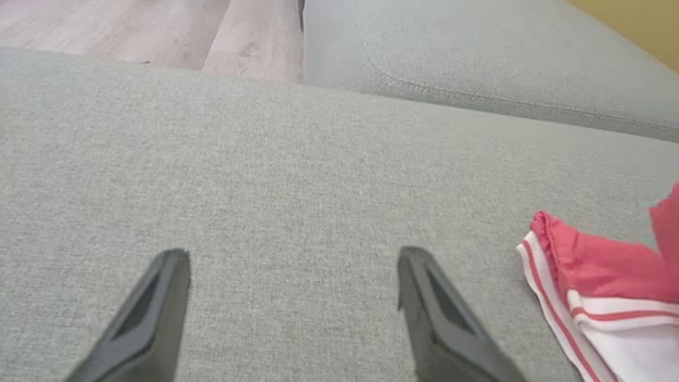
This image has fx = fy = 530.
The depth of the surface at (x=645, y=186) is 40 cm.
From where the picture was taken, the surface at (x=207, y=316) is about 22 cm away.
Relative to the camera, the surface at (x=294, y=0) sits at a depth of 218 cm.
